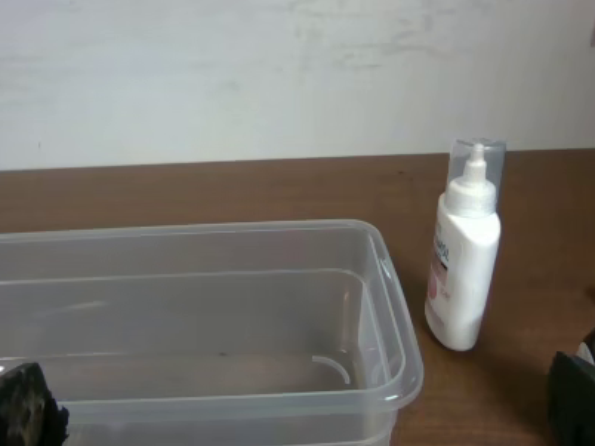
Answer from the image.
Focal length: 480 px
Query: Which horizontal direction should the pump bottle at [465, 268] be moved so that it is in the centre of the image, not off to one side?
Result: left
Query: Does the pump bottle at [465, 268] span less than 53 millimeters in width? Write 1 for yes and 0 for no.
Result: 1
